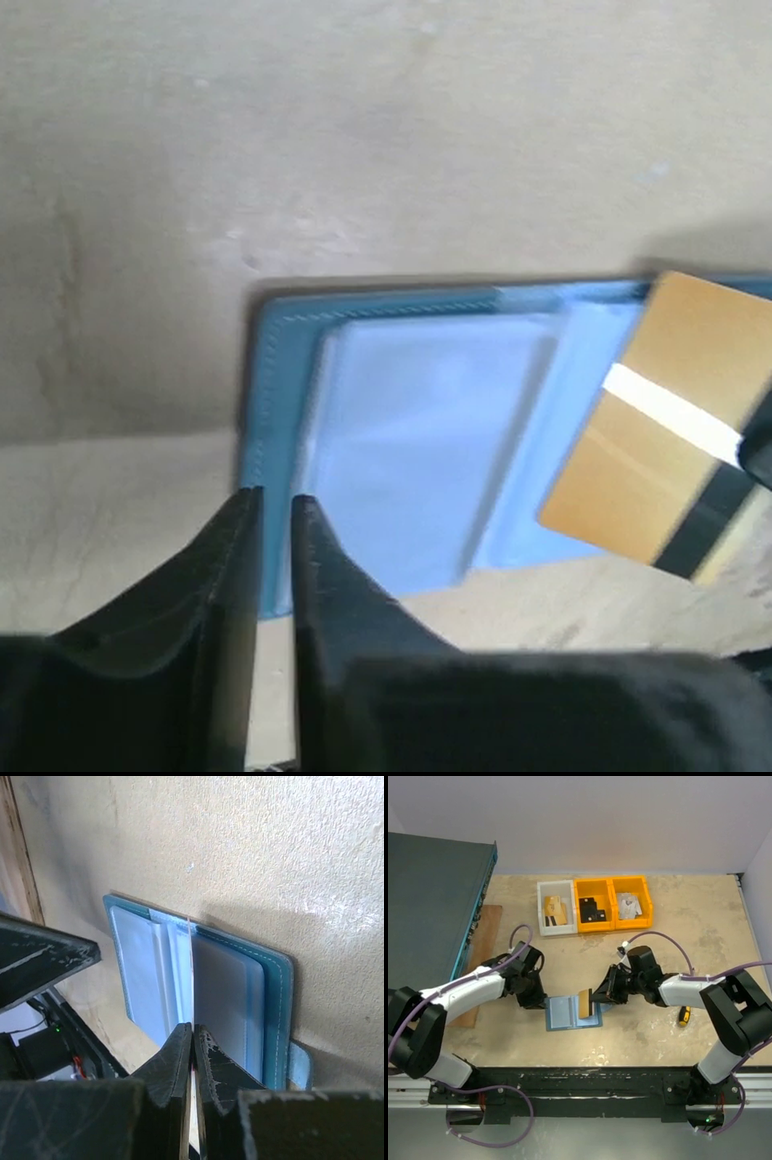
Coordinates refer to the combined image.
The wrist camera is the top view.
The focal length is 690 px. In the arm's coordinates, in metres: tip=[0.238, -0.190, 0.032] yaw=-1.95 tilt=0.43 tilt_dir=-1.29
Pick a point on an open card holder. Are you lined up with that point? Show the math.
Open card holder: at (409, 436)
Spot straight below the gripper: (251, 453)
Error right in the image: about 0.039 m
Error up in the image: about -0.002 m
Image right, in the arm's axes = (cos(yaw), sin(yaw)) = (cos(-1.95), sin(-1.95)) = (-0.370, -0.929)
Image up, in the arm's axes = (-sin(yaw), cos(yaw)) = (0.929, -0.370)
Move = error right * image right + error up * image up = 0.039 * (-0.370, -0.929) + (-0.002) * (0.929, -0.370) = (-0.016, -0.035) m
Target = tip + move = (0.238, -0.190) + (-0.016, -0.035) = (0.222, -0.225) m
Distance to move = sqrt((-0.016)^2 + (-0.035)^2) = 0.038 m
Lined up (within 0.02 m)? 0.038 >= 0.02, so no
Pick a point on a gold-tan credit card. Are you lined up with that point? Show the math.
Gold-tan credit card: at (700, 425)
Spot straight below the gripper: (251, 453)
Error right in the image: about 0.117 m
Error up in the image: about -0.005 m (measured in the arm's xy plane; from this camera angle, the point appears above the landing spot)
Image right, in the arm's axes = (cos(yaw), sin(yaw)) = (cos(-1.95), sin(-1.95)) = (-0.370, -0.929)
Image up, in the arm's axes = (-sin(yaw), cos(yaw)) = (0.929, -0.370)
Move = error right * image right + error up * image up = 0.117 * (-0.370, -0.929) + (-0.005) * (0.929, -0.370) = (-0.048, -0.107) m
Target = tip + move = (0.238, -0.190) + (-0.048, -0.107) = (0.190, -0.297) m
Distance to move = sqrt((-0.048)^2 + (-0.107)^2) = 0.117 m
Lined up (within 0.02 m)? 0.117 >= 0.02, so no
